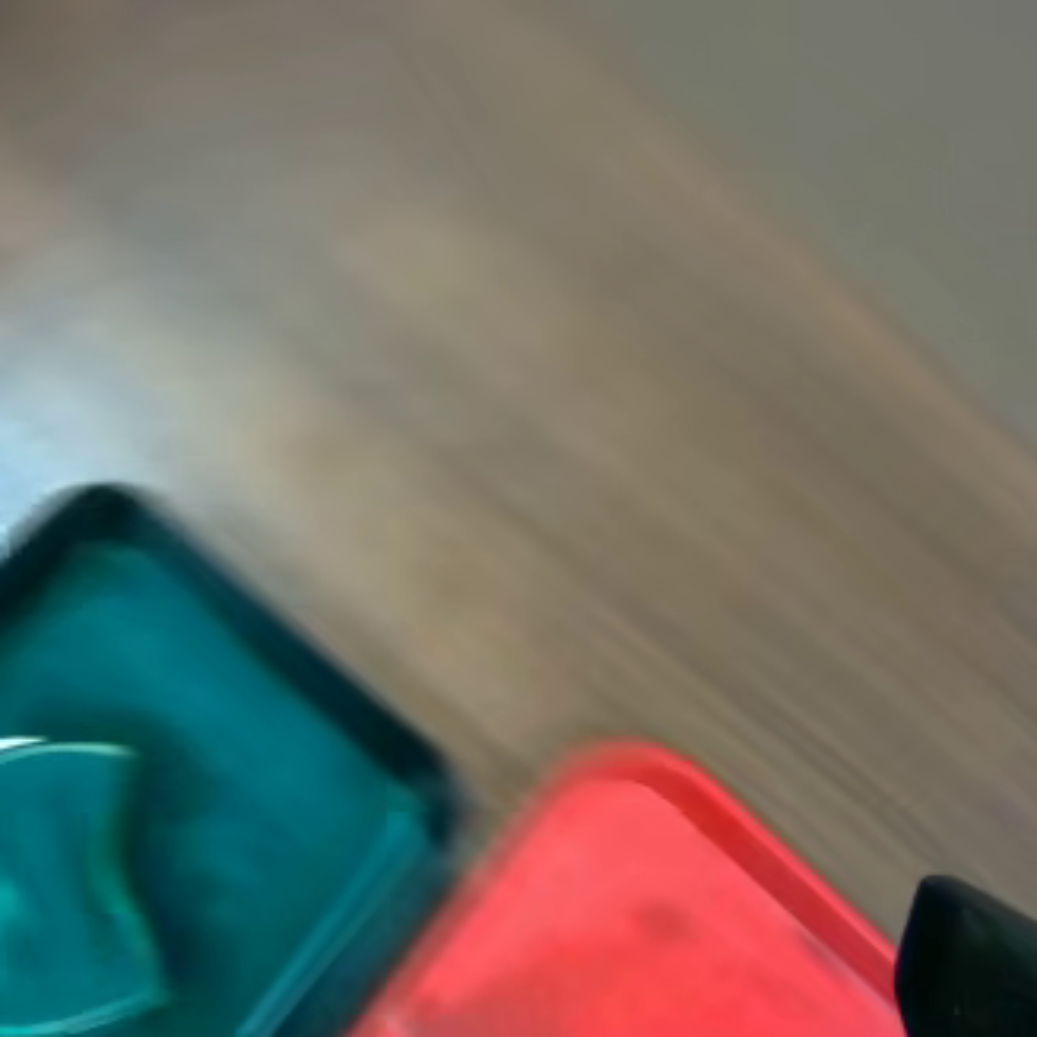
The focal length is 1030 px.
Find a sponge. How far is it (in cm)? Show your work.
Pixel: (74, 978)
Endpoints: (38, 747), (80, 1033)
Size in pixels = √((80 - 38)² + (1033 - 747)²) = 289 px
Real size ≈ 9.7 cm
Distance = focal length · real size / size in pixels = 1030 · 9.7 / 289 = 34.6 cm
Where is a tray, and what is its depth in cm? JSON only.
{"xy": [103, 645], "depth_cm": 38.6}
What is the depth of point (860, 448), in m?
0.52
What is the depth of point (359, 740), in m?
0.40
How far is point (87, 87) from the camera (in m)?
0.47
